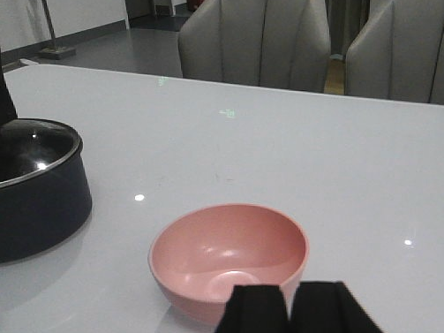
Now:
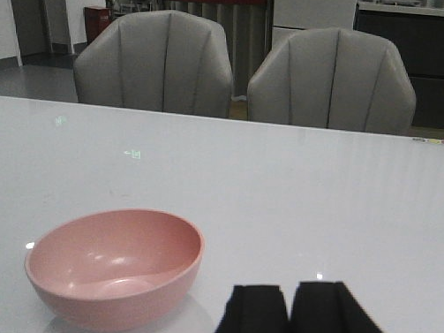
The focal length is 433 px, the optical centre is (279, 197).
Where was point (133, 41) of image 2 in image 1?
[233, 9]
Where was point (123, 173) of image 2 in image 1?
[226, 155]
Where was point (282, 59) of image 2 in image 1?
[384, 22]
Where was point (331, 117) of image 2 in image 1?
[436, 85]
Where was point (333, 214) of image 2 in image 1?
[439, 208]
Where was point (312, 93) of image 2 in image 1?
[415, 58]
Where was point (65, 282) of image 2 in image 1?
[182, 273]
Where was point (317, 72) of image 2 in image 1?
[423, 35]
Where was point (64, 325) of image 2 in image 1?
[181, 313]
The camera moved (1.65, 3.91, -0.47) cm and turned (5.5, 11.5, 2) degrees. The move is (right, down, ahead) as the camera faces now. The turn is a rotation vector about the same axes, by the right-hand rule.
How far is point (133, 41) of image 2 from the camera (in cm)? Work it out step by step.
Match in image 1: (233, 9)
Lens distortion: small
Without the rotation = (233, 9) rotated by (-5.5, -11.5, -2) degrees = (139, 53)
Parallax in y = 53 - 41 = 12 px
Pixels from centre = 53 - 197 = -144 px
Depth = (focal length × move down - pixels from centre × move ahead) / parallax = (433 × 3.91 - (-144) × (-0.47)) / 12 = (1693.03 - 67.68) / 12 = 1625.35 / 12 = 135.4 cm
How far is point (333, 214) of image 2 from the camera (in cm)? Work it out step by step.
Match in image 1: (439, 208)
Lens distortion: small
Without the rotation = (439, 208) rotated by (-5.5, -11.5, -2) degrees = (347, 244)
Parallax in y = 244 - 214 = 30 px
Pixels from centre = 244 - 197 = 47 px
Depth = (focal length × move down - pixels from centre × move ahead) / parallax = (433 × 3.91 - 47 × (-0.47)) / 30 = (1693.03 - (-22.09)) / 30 = 1715.12 / 30 = 57.2 cm
